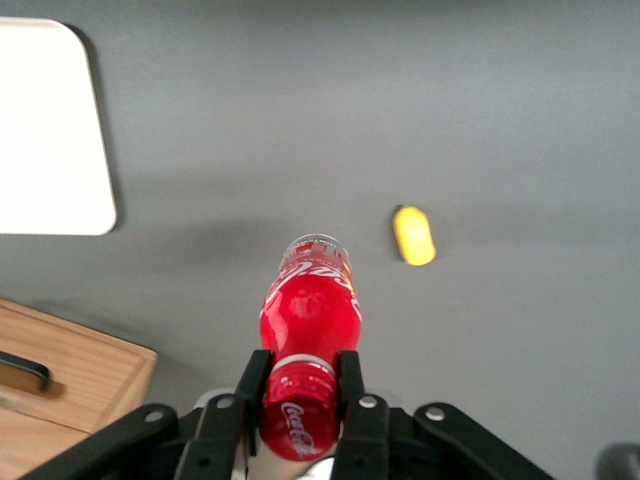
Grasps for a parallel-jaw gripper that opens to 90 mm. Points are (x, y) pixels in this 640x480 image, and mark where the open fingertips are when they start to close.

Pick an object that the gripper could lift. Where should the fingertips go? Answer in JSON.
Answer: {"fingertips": [[389, 239], [433, 226]]}

